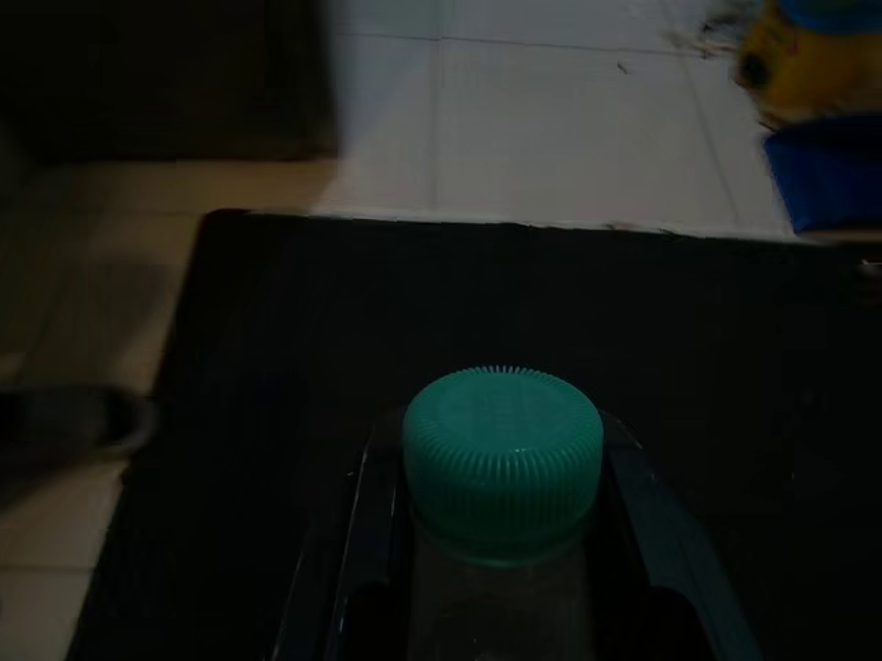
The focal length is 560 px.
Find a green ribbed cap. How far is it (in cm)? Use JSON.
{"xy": [503, 441], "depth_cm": 6.5}
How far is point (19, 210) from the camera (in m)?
0.908
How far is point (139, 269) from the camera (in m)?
0.835
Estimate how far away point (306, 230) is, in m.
0.855
